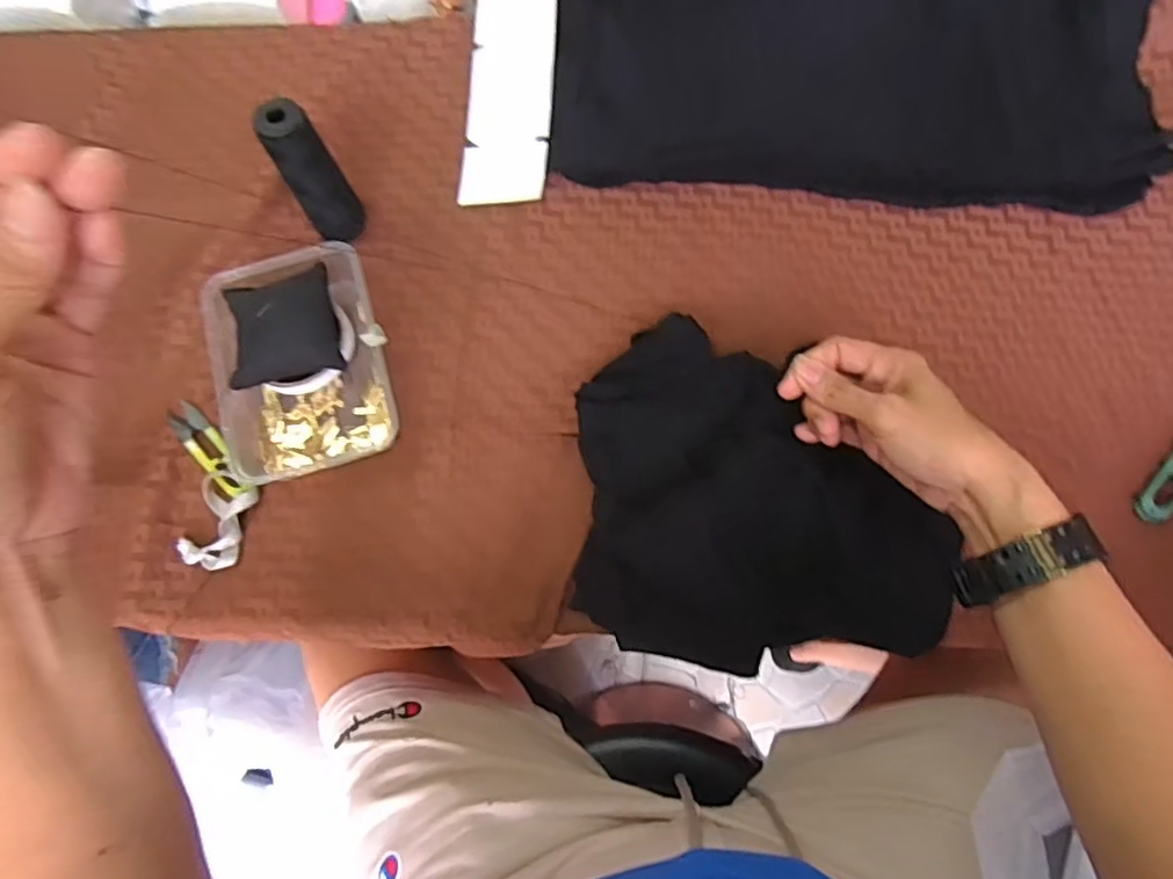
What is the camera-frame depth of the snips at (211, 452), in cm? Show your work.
Opposite edges: (181, 405), (243, 494)
Physical size parallel to the image plane ~ 8.1 cm
Size in pixels = sqrt((243 - 181)**2 + (494 - 405)**2) = 108 px
Focal length ~ 680 px
Depth = focal length * physical size / size in pixels = 680 * 8.1 / 108 = 51.0 cm
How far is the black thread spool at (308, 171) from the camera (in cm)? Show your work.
Opposite edges: (266, 102), (354, 242)
Physical size parallel to the image plane ~ 12.4 cm
Size in pixels = sqrt((354 - 266)**2 + (242 - 102)**2) = 165 px
Depth = focal length * physical size / size in pixels = 680 * 12.4 / 165 = 51.1 cm
